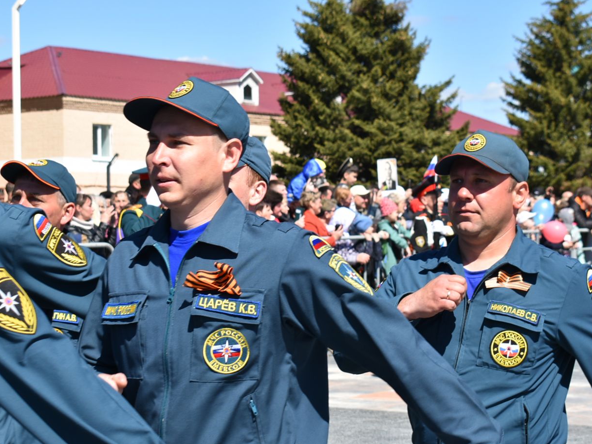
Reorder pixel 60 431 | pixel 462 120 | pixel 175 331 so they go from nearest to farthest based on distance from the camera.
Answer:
1. pixel 60 431
2. pixel 175 331
3. pixel 462 120

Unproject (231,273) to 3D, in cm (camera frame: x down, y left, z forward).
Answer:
(15, 19, 331)

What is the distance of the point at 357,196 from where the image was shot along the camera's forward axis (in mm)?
16916

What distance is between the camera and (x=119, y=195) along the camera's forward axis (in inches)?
614

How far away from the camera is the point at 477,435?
3014mm

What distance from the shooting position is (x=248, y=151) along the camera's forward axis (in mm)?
5937

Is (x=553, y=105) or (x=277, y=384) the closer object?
(x=277, y=384)

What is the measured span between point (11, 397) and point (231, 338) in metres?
1.13

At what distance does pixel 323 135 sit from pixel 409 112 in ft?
13.4

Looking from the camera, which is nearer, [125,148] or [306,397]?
[306,397]

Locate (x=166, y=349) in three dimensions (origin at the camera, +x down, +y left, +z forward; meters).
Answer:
(0.37, 0.38, 3.27)

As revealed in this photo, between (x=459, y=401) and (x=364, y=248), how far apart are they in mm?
11700

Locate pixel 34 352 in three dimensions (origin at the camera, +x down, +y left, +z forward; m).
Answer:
(0.25, 0.51, 2.19)

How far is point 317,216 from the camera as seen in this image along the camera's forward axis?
1440 cm

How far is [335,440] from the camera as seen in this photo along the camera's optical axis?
888 cm

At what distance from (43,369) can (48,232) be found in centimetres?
188

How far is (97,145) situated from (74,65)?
18.2ft

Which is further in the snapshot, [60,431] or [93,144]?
[93,144]

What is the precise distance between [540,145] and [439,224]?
48.6 m

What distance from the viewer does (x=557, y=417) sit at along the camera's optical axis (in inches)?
163

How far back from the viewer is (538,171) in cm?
6134

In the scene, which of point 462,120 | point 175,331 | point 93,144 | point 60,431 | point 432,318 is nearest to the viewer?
point 60,431

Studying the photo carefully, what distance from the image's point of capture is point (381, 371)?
10.2 feet
